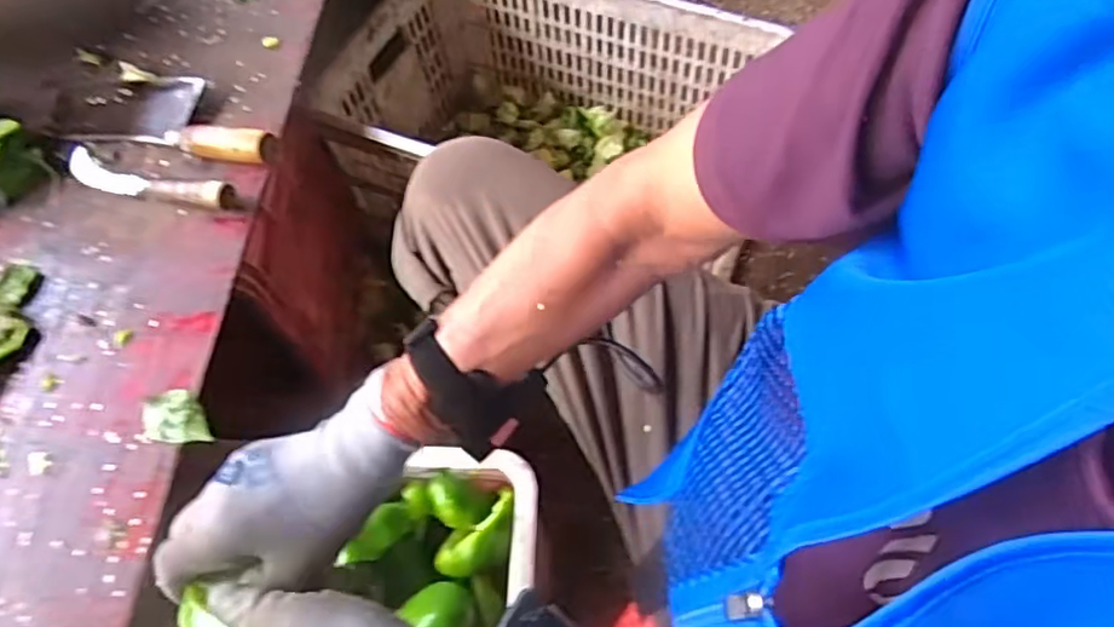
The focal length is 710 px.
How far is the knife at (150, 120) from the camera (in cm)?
69.0
